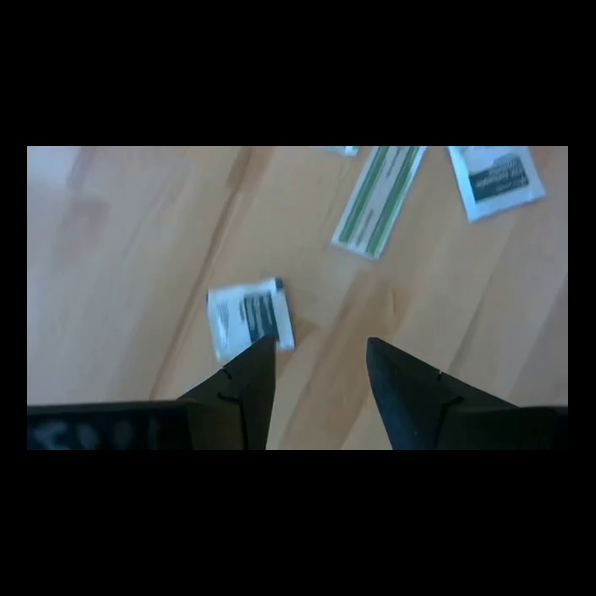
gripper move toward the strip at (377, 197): Right by 1.7 inches / up by 2.3 inches / forward by 4.2 inches
